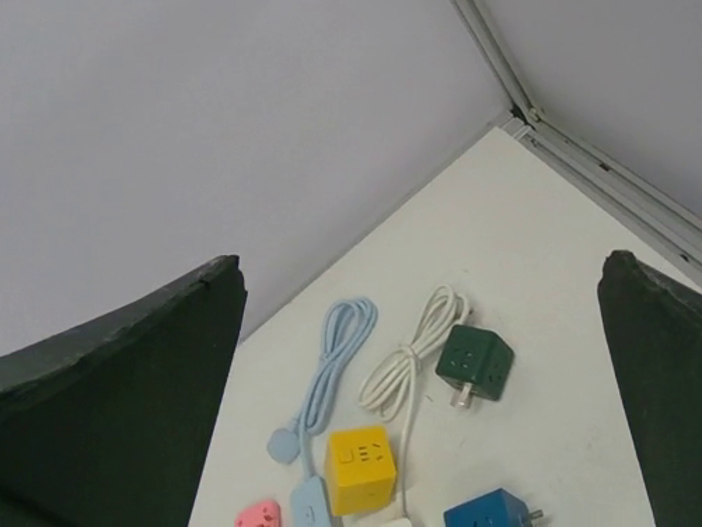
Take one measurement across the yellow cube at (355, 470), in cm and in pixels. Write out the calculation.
Real size ≈ 7.0 cm
Edges: (325, 475), (394, 465)
Size in the image = √((394 − 325)² + (475 − 465)²) = 70 px
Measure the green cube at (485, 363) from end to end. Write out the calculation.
Real size ≈ 7.1 cm
Edges: (443, 349), (508, 372)
Size in the image = √((508 − 443)² + (372 − 349)²) = 69 px
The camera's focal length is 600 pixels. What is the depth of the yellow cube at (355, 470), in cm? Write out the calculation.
Depth = focal length × real size ÷ size in the image = 600 × 7.0 ÷ 70 = 60.0 cm
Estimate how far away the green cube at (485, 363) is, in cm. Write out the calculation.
Depth = focal length × real size ÷ size in the image = 600 × 7.1 ÷ 69 = 61.7 cm
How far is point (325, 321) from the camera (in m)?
0.809
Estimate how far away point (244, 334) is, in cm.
89.4
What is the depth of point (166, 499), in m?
0.104
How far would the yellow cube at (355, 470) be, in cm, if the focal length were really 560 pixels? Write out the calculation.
Depth = focal length × real size ÷ size in the image = 560 × 7.0 ÷ 70 = 56.0 cm
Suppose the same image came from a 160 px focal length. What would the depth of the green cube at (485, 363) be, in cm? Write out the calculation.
Depth = focal length × real size ÷ size in the image = 160 × 7.1 ÷ 69 = 16.5 cm
